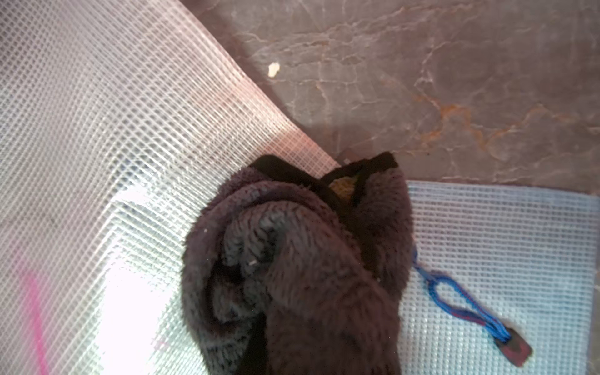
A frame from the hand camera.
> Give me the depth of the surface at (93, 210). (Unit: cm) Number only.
9.6
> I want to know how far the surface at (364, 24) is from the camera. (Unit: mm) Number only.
110
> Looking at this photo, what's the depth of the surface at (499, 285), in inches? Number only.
4.4
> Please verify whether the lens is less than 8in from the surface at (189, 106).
yes
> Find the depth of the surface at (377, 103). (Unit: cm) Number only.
11.1
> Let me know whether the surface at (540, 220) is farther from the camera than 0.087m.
yes
